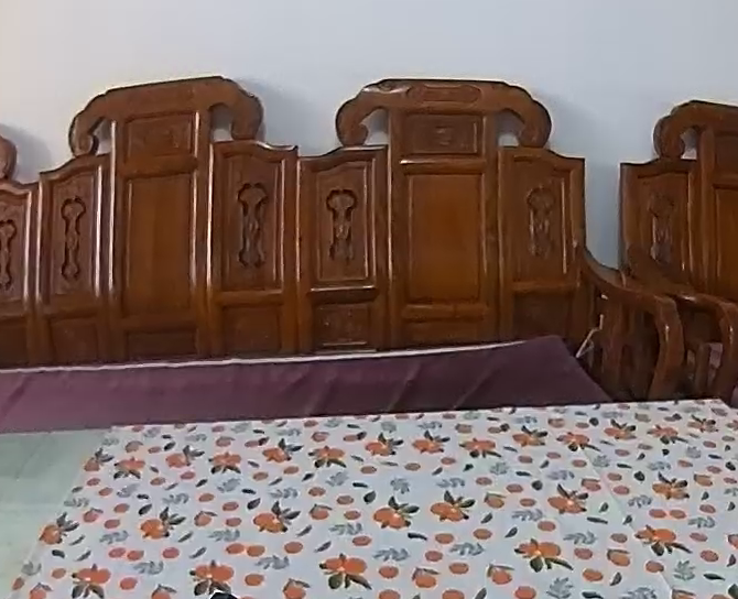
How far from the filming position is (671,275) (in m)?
1.633

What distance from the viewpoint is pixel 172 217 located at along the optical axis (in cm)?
164.1

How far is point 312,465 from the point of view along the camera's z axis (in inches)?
34.09

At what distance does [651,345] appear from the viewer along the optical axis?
3.758 feet

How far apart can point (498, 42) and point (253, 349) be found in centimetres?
96.7

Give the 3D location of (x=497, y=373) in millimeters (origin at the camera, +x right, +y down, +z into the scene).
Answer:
(278, 161, 1446)

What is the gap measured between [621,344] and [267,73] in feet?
3.532

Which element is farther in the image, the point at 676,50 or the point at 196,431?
the point at 676,50

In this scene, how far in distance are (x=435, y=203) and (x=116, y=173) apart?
81.7cm

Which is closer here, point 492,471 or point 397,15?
point 492,471

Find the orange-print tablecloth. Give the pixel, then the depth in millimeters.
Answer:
(641, 537), 664 millimeters

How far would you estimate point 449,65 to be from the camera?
163.0 centimetres

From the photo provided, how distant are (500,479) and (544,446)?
0.109 metres

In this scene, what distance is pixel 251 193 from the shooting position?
1.640 m

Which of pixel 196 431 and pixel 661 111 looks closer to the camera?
pixel 196 431

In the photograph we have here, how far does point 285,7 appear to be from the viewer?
160.2 centimetres

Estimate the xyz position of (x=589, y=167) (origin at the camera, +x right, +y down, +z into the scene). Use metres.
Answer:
(0.558, -0.354, 1.678)

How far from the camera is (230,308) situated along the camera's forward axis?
5.370ft
